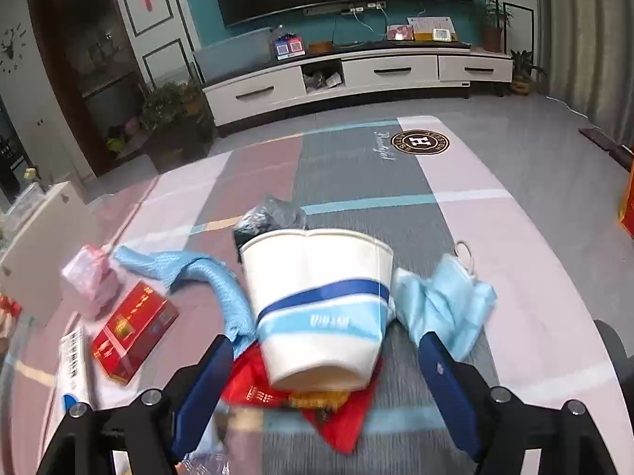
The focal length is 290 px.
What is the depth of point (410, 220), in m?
0.271
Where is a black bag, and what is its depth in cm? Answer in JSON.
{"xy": [269, 217], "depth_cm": 23.4}
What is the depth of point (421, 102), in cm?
160.0
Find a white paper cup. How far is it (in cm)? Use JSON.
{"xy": [319, 304], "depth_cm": 14.3}
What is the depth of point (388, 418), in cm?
15.8
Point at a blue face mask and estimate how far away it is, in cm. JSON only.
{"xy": [446, 299], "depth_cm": 15.2}
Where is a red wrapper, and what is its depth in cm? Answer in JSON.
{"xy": [342, 408], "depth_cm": 15.3}
